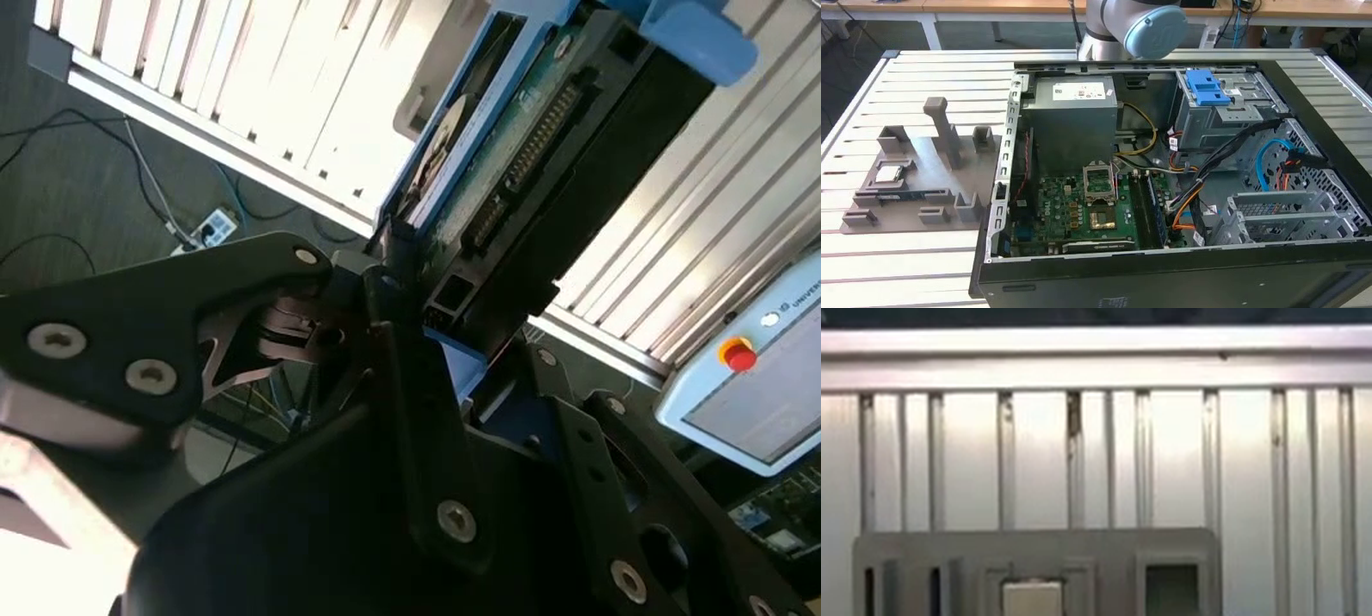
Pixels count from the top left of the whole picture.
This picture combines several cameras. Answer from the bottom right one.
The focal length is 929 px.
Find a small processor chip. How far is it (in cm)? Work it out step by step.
Position in the image: (1030, 605)
Edge pixels: (1002, 611), (1062, 611)
Size in the image = 1062 - 1002 = 60 px
Physical size ≈ 3.4 cm
Distance from the camera = focal length · physical size / size in the image = 929 · 3.4 / 60 = 52.6 cm
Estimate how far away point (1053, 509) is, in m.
0.537
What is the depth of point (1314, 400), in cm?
54.8
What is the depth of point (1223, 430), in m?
0.544
